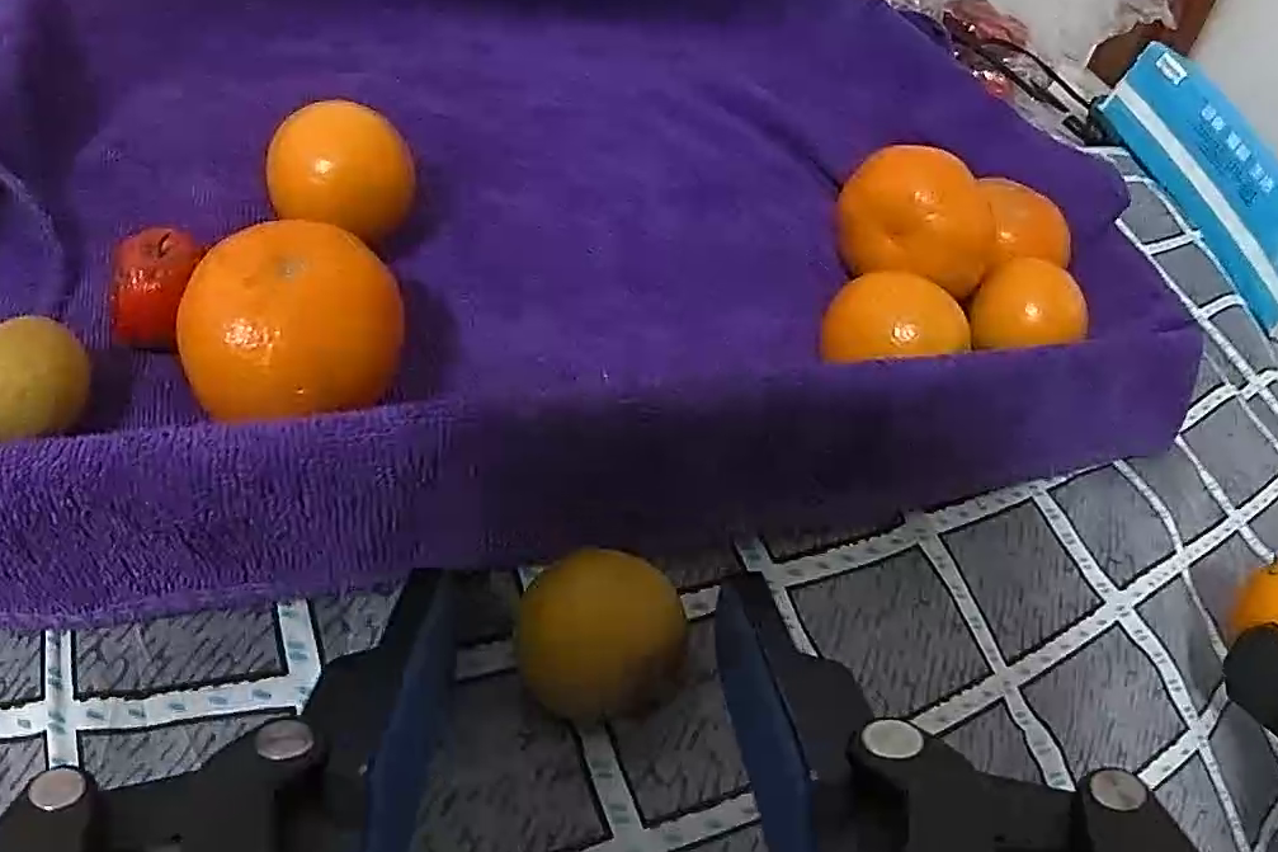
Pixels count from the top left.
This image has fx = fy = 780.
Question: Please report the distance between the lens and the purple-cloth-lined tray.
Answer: That's 22.1 cm.

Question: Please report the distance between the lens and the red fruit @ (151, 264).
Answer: That's 12.9 cm.

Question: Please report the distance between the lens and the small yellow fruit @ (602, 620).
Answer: That's 10.8 cm.

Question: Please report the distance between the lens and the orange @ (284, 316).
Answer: That's 11.7 cm.

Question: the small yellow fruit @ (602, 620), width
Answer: 2.5 cm

